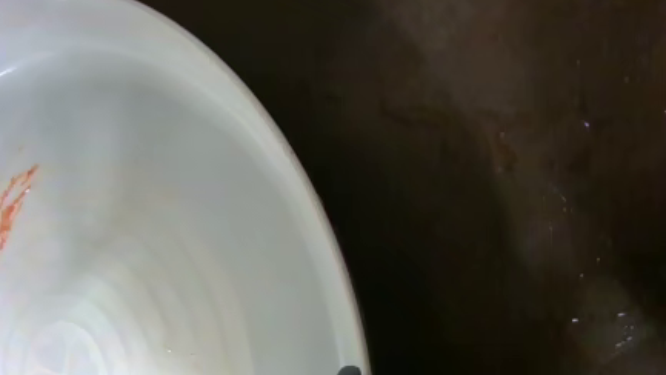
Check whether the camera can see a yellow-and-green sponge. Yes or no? No.
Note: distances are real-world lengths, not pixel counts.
Determine the distance from the spot at pixel (642, 22) to the spot at pixel (103, 294). Approximately 13.5 centimetres.
